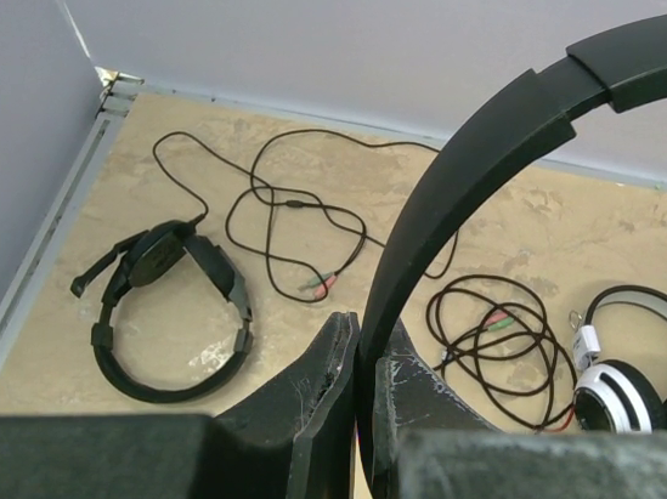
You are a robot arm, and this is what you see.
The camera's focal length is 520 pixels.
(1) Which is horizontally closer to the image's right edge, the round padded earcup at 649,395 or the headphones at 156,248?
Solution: the round padded earcup
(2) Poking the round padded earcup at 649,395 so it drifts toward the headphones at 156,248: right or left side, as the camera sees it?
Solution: right
